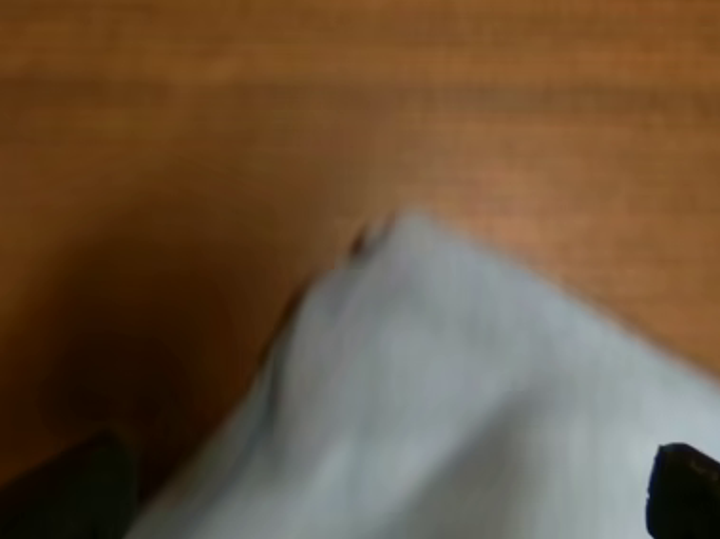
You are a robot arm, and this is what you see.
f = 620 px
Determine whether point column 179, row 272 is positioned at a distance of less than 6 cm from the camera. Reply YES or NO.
NO

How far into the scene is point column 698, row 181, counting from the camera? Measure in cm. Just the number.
14.8

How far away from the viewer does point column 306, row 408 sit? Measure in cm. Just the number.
13.6

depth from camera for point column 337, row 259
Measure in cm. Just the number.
14.0

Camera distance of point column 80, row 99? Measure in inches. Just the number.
5.5

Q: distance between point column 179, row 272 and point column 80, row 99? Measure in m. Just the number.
0.045

